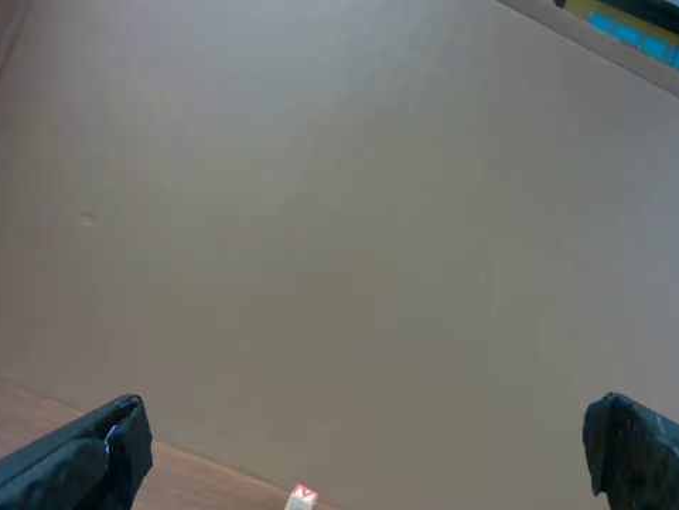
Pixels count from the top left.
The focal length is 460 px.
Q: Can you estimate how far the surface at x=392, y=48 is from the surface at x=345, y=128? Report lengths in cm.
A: About 13 cm
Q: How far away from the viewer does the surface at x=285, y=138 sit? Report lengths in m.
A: About 0.64 m
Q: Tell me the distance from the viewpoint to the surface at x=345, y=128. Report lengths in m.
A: About 0.64 m
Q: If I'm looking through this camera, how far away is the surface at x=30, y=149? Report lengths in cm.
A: About 65 cm
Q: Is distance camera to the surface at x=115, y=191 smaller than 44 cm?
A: No
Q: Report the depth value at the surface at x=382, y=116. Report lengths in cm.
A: About 64 cm
